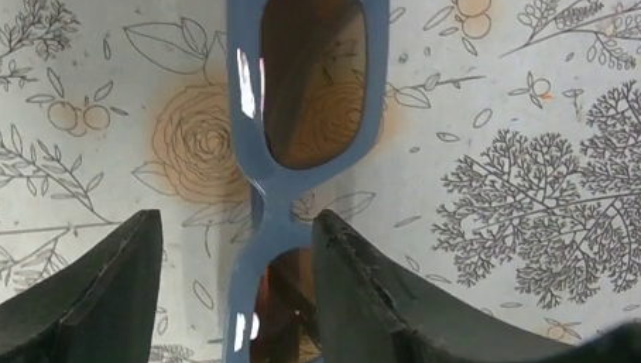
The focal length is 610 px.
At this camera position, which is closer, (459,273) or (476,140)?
(476,140)

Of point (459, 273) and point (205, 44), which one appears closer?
point (205, 44)

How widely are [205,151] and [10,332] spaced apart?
0.406ft

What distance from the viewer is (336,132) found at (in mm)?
184

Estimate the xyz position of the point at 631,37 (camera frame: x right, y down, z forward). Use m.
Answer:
(0.095, -0.045, 0.200)

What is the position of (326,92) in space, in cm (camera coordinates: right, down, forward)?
(0.1, -2.7, 18.5)

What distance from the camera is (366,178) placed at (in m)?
0.205

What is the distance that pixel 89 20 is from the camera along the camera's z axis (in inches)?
6.69

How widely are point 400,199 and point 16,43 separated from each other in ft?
0.432

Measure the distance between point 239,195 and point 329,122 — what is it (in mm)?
40

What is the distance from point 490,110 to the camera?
202 millimetres

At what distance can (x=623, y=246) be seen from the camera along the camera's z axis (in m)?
0.231

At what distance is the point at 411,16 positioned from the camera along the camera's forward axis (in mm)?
185

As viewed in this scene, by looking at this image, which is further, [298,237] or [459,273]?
[459,273]

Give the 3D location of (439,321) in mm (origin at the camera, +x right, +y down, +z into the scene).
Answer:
(15, 18, 84)

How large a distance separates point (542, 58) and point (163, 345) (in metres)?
0.161

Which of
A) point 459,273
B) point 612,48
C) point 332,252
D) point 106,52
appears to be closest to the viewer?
point 332,252

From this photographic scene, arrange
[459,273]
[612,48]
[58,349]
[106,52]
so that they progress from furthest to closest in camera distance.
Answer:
1. [459,273]
2. [612,48]
3. [106,52]
4. [58,349]

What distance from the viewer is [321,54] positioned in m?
0.179

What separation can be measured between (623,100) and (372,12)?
0.093m

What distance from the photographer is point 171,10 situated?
0.173 metres

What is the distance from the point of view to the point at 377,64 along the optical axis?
177 millimetres

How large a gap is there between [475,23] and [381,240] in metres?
0.077
